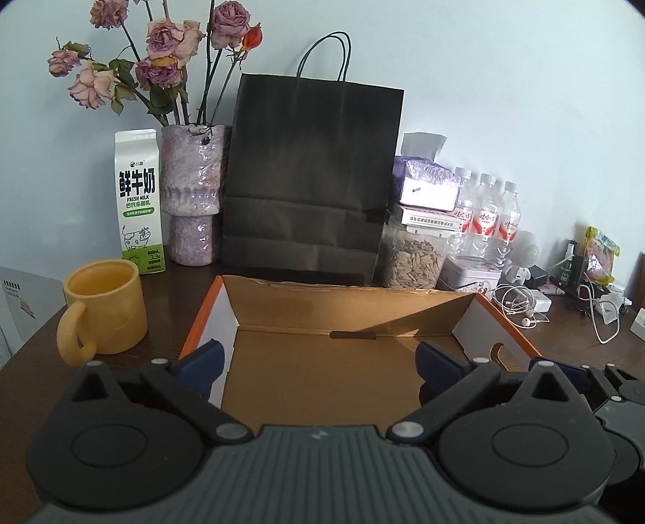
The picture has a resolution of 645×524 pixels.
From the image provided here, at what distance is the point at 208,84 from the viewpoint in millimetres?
352

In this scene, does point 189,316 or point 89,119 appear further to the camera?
point 89,119

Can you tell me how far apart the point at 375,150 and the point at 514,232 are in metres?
0.36

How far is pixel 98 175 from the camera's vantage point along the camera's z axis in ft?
1.70

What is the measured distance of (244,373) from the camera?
0.28 metres

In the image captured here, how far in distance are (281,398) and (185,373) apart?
0.18 meters

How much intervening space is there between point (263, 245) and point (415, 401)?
327 millimetres

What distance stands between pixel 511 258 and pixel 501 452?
656 mm

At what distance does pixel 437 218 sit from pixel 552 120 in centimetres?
45.8

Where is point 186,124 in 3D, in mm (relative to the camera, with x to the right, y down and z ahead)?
(-206, -222, 390)

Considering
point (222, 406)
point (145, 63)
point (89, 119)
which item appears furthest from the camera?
point (89, 119)

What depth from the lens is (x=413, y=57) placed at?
0.45 meters

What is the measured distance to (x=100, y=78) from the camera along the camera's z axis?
26.4 cm

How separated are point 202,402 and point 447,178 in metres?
0.45

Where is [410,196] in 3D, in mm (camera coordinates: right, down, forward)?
(132, -107, 423)

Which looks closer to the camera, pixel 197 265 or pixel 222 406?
pixel 222 406

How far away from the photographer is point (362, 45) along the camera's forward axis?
43.8cm

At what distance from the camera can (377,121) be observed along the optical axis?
15.81 inches

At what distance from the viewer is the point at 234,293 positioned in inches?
13.02

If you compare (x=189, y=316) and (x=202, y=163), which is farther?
(x=202, y=163)

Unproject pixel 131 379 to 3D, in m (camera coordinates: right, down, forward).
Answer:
(-0.061, 0.036, 0.078)

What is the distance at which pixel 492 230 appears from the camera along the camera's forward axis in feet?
1.76

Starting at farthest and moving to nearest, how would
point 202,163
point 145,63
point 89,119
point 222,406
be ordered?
point 89,119 → point 202,163 → point 145,63 → point 222,406
